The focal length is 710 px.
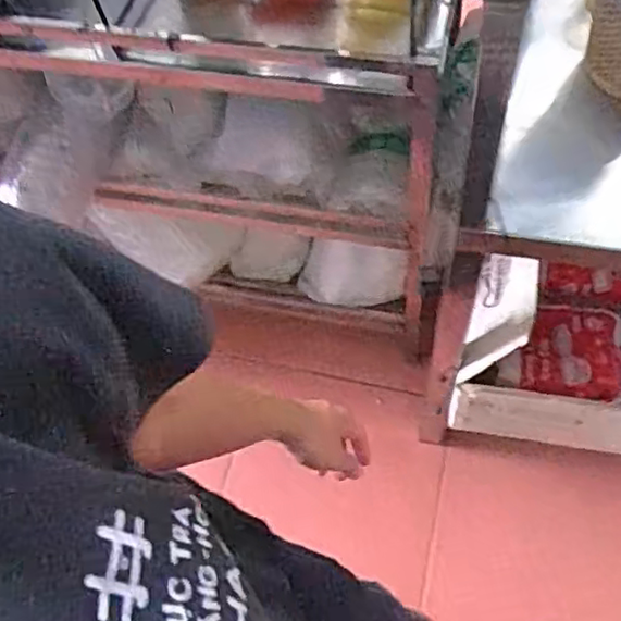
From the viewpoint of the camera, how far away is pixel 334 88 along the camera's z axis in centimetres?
77.6

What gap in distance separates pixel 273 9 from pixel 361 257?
527 millimetres

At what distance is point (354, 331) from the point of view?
137.6 cm

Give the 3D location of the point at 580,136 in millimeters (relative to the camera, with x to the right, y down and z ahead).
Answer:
(308, -199, 774)

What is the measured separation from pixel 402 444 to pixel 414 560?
204mm

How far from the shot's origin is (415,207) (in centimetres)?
99.5

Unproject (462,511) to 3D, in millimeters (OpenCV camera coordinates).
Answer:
(286, 368, 1367)

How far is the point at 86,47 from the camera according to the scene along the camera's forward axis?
810mm

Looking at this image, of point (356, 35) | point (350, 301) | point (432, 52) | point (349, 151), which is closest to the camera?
point (432, 52)

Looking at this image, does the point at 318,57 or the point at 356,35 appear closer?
the point at 318,57

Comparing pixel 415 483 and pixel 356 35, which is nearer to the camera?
pixel 356 35

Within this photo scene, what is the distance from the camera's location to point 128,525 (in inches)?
8.36

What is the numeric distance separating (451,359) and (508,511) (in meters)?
0.414

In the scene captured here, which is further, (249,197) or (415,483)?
(415,483)

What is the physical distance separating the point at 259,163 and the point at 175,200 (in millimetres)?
158

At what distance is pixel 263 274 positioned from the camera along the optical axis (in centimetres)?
138.1

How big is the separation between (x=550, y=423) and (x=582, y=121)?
1.539 ft

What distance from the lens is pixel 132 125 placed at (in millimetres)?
984

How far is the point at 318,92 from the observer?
2.593 feet

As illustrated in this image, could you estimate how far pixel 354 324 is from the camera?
1366 mm

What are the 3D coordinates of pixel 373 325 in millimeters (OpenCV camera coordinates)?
(121, 25, 1355)

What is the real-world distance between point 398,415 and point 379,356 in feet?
0.417

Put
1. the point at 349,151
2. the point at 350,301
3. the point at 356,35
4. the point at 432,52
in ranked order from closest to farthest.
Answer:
the point at 432,52, the point at 356,35, the point at 349,151, the point at 350,301
